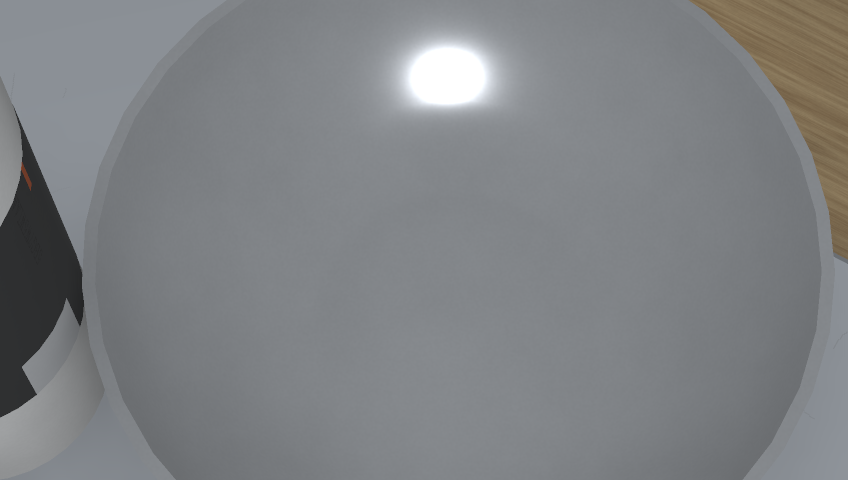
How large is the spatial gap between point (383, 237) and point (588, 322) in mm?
56

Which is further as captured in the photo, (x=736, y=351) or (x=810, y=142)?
(x=810, y=142)

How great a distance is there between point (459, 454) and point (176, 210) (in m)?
0.09

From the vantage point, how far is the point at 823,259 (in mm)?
461

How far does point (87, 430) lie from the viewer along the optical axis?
1.634 feet

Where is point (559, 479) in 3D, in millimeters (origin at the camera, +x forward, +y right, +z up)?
(485, 32, -57)

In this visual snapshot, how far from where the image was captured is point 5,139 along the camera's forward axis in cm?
38.5

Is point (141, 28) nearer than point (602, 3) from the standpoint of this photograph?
No

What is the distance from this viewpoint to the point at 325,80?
51.1 cm

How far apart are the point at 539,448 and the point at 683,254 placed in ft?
0.20

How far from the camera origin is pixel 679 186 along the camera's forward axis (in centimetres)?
50.3

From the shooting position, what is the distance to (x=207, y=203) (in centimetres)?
49.9

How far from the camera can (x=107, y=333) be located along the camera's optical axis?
45.8cm

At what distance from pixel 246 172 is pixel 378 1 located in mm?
53

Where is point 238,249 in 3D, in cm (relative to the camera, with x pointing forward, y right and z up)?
(50.4, -4.6, -0.2)

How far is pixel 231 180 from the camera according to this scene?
504mm

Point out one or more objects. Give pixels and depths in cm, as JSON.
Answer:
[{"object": "bowl", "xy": [458, 247], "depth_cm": 51.2}]

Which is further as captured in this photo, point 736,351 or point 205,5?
point 205,5
